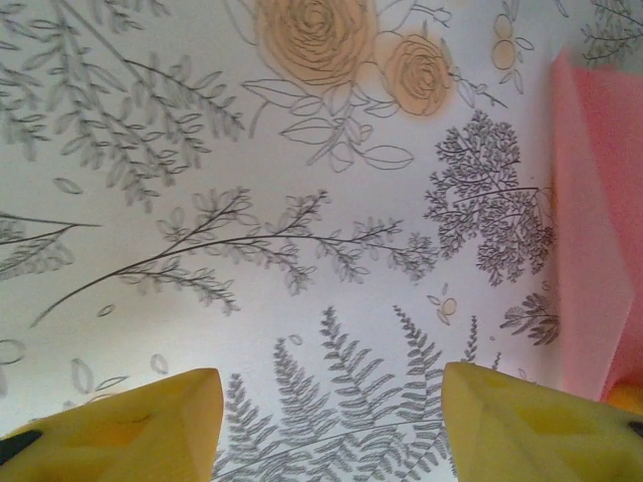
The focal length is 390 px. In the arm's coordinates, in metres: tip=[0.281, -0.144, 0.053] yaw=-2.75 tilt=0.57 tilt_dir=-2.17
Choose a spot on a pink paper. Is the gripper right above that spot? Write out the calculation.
Pink paper: pixel (597, 102)
Spot straight below the gripper: (274, 330)
Offset right in the picture ≈ 0.152 m
Offset up in the picture ≈ 0.081 m
Picture right, in the arm's axes = (cos(yaw), sin(yaw)) = (cos(-2.75), sin(-2.75)) = (-0.924, -0.382)
Picture up, in the arm's axes = (-sin(yaw), cos(yaw)) = (0.382, -0.924)
Move = offset right × picture right + offset up × picture up = 0.152 × (-0.924, -0.382) + 0.081 × (0.382, -0.924) = (-0.110, -0.133) m
New position = tip + move = (0.281, -0.144) + (-0.110, -0.133) = (0.171, -0.277) m
Length of the move = √((-0.110)² + (-0.133)²) = 0.173 m
Lined up (within 0.02 m)? 0.173 ≥ 0.02, so no
